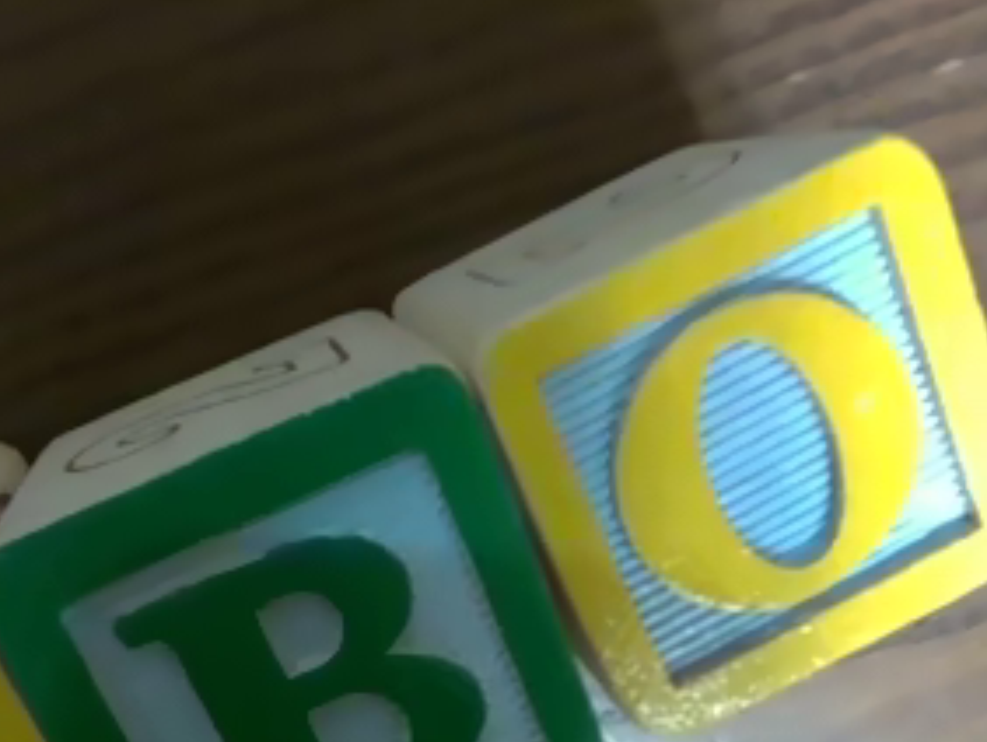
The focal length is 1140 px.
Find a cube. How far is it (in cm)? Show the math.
Location: (271, 617)
Edges: (49, 741), (523, 530)
Apparent size = sqrt((523 - 49)**2 + (741 - 530)**2) = 519 px
Actual size ~ 3.0 cm
Distance = focal length * actual size / apparent size = 1140 * 3.0 / 519 = 6.6 cm
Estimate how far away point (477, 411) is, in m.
0.066
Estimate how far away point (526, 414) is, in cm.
6.6
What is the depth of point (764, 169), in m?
0.071
